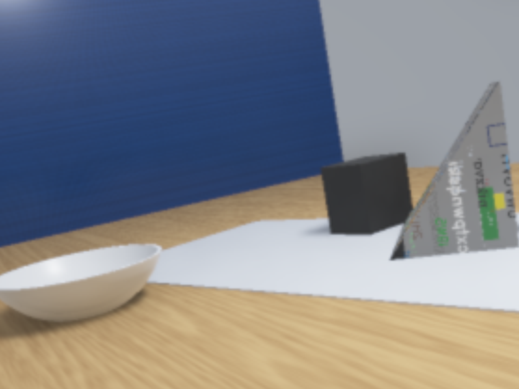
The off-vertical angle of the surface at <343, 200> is 0 degrees.
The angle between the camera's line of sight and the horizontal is 6 degrees.
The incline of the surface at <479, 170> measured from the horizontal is 90 degrees.
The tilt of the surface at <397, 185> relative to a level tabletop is 90 degrees.
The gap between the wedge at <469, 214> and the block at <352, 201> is 0.007 metres.
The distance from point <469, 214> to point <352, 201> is 0.163 metres.
